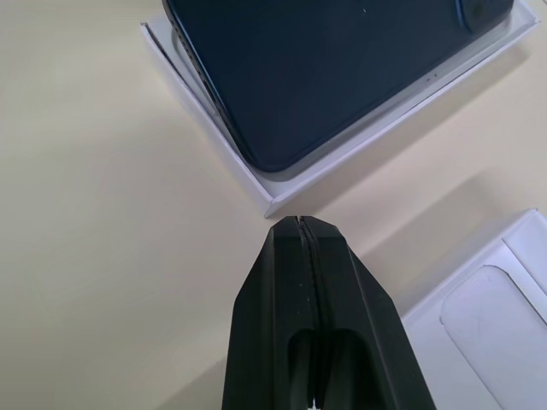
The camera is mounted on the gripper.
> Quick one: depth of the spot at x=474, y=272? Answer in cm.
around 13.7 centimeters
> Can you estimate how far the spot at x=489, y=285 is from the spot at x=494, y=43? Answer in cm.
around 13.0 centimeters
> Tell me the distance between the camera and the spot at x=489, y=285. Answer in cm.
around 13.5 centimeters
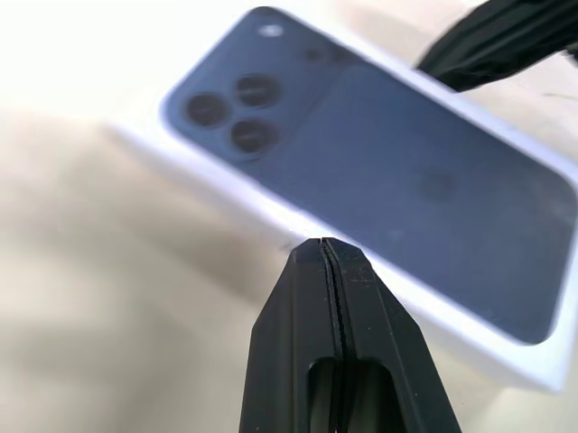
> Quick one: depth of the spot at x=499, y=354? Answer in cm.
around 9.9 centimeters
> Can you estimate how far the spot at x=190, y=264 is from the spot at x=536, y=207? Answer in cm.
around 12.2 centimeters
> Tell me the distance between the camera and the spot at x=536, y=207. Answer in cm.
around 12.4 centimeters
